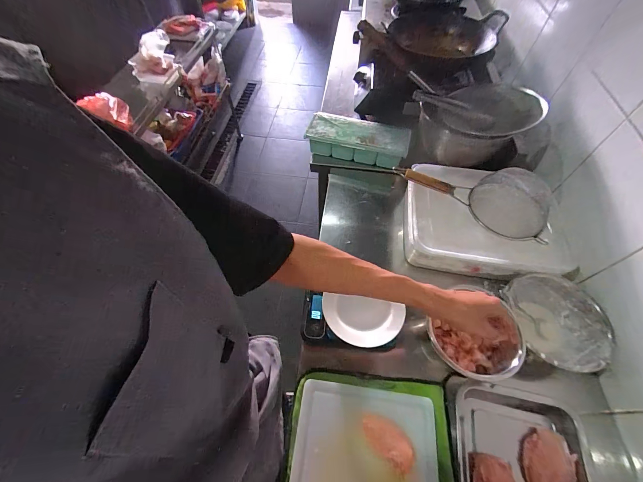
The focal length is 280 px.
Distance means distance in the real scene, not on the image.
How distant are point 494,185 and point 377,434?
0.601 meters

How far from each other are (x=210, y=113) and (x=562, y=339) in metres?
1.831

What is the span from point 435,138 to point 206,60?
1.621 m

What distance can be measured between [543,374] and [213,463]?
0.697 meters

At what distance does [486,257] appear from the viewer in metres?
0.609

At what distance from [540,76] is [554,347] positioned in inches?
29.50

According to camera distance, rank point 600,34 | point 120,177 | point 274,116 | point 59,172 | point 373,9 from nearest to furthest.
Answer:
point 59,172, point 120,177, point 600,34, point 373,9, point 274,116

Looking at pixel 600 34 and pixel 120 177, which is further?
pixel 600 34

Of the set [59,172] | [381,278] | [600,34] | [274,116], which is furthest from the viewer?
[274,116]

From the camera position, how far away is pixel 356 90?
39.88 inches

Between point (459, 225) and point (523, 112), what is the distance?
1.302ft

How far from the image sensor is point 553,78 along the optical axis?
2.560ft

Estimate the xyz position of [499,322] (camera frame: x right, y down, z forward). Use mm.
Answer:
(270, 123, 428)

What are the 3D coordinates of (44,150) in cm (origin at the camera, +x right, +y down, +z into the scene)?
(-15.2, -4.9, 15.5)

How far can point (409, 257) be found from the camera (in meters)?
0.681

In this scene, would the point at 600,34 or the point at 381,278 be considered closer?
the point at 381,278

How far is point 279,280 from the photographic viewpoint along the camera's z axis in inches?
15.23

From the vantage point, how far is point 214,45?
171.8 centimetres

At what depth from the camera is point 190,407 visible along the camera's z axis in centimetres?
26.4

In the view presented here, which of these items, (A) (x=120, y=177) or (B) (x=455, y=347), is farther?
(B) (x=455, y=347)

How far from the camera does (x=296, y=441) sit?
1.613 ft

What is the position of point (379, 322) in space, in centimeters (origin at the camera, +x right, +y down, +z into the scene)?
(11.6, 16.4, 56.8)

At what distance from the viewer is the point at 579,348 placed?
1.830ft
